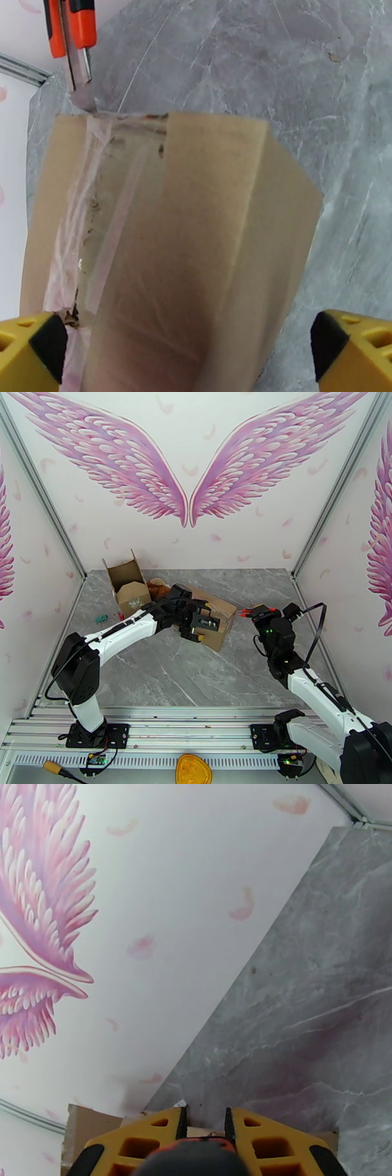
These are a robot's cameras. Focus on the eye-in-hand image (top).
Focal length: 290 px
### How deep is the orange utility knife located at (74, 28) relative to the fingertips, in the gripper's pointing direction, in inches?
3.2 in

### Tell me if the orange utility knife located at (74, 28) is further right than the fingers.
no

